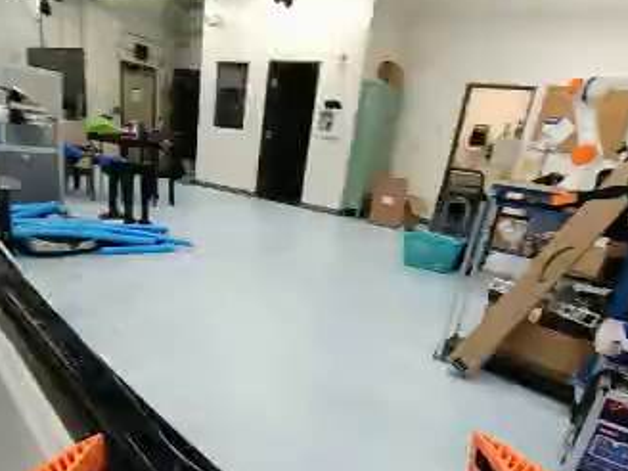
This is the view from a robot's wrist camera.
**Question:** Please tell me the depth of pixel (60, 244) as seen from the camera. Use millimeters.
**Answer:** I'd say 3204 mm.

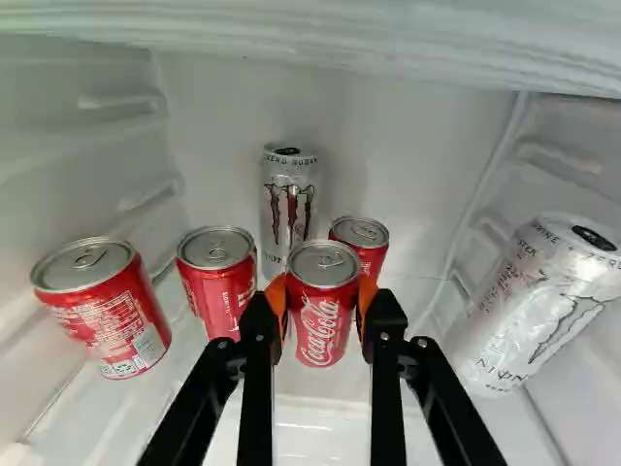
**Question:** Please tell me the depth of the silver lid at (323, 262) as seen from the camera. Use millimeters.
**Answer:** I'd say 153 mm.

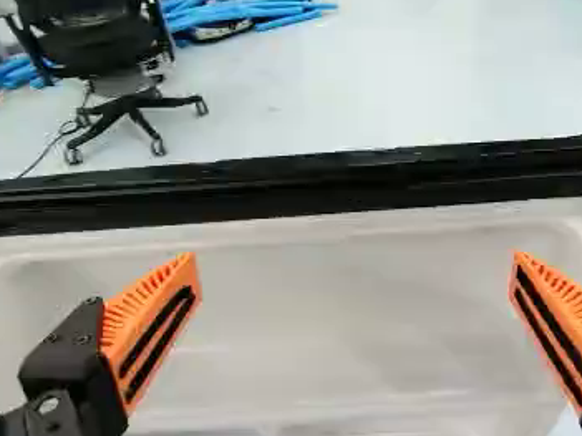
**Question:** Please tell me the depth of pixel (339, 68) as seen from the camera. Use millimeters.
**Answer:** I'd say 2344 mm.

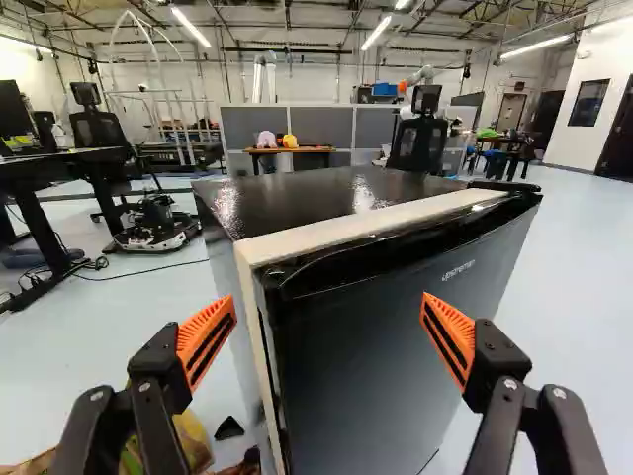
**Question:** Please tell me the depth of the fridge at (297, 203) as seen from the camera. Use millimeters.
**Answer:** I'd say 309 mm.

